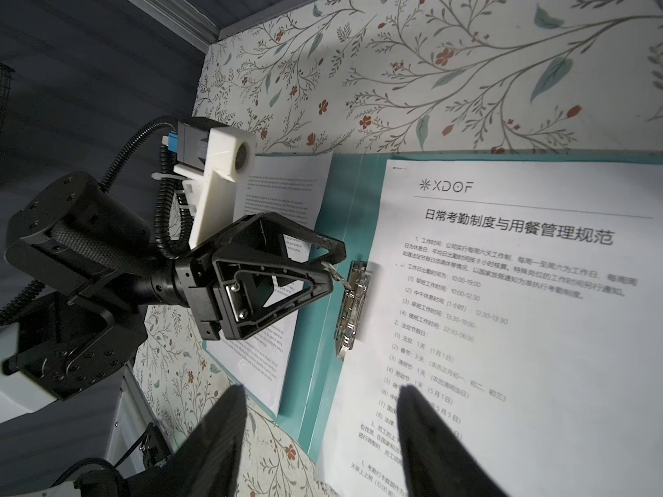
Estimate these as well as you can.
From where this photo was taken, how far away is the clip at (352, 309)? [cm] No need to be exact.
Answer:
28
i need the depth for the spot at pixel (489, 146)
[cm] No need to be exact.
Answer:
23
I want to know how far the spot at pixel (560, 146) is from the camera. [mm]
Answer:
202
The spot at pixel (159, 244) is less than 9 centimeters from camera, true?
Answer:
no
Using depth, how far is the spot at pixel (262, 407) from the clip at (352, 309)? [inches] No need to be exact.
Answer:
7
